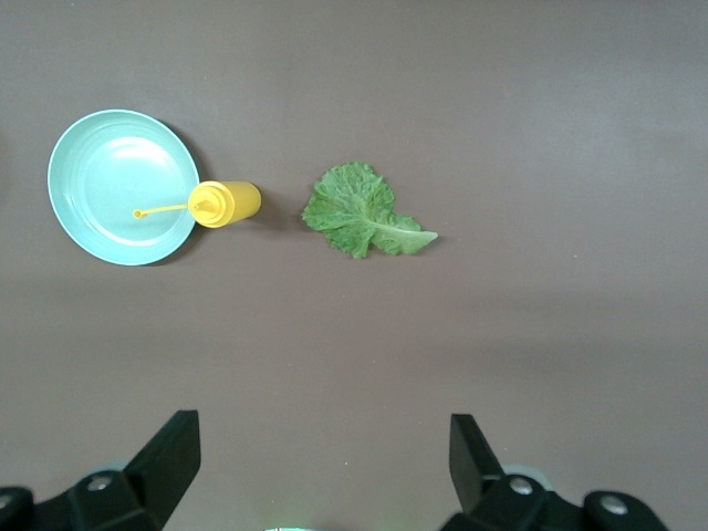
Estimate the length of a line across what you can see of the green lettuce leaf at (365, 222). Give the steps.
Physical span ≈ 14.0 cm
Opposite edges: (321, 177), (395, 253)
Span in pixels = √((395 - 321)² + (253 - 177)²) = 106 px
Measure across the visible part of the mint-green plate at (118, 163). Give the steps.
Physical span ≈ 20.1 cm
Opposite edges: (114, 262), (130, 111)
Span in pixels = √((130 - 114)² + (262 - 111)²) = 152 px
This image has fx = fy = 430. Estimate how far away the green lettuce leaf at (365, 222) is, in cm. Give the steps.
Distance = focal length · physical span / span in pixels = 430 · 14.0 / 106 = 56.8 cm
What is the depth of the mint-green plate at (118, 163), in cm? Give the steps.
Distance = focal length · physical span / span in pixels = 430 · 20.1 / 152 = 56.9 cm
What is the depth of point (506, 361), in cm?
61.5
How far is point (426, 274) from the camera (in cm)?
59.4
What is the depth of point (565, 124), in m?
0.553
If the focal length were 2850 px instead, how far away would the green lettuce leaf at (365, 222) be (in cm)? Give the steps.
Distance = focal length · physical span / span in pixels = 2850 · 14.0 / 106 = 376.4 cm
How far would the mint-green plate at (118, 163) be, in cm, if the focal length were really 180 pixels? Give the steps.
Distance = focal length · physical span / span in pixels = 180 · 20.1 / 152 = 23.8 cm
